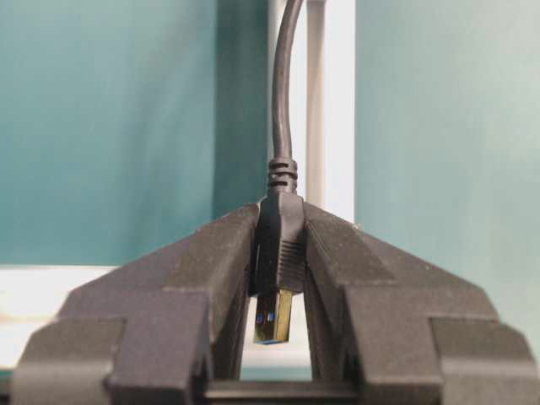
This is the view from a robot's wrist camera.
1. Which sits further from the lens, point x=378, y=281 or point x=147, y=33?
Point x=147, y=33 is further away.
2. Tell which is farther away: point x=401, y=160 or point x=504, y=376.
Probably point x=401, y=160.
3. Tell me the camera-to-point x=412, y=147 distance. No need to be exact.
Maybe 9 in.
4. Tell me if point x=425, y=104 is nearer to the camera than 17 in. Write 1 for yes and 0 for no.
1
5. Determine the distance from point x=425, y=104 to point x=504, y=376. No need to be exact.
It comes to 7 in.
